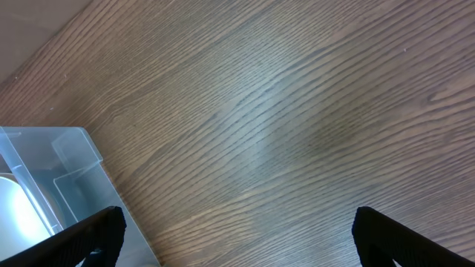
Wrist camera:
How far does the container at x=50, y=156 sit to either side of the jaws? No need to be exact. Don't use digits.
Answer:
Left: twenty-six centimetres
Would moving the gripper 40 centimetres in its pointing direction leave it still before the container?
Answer:
No
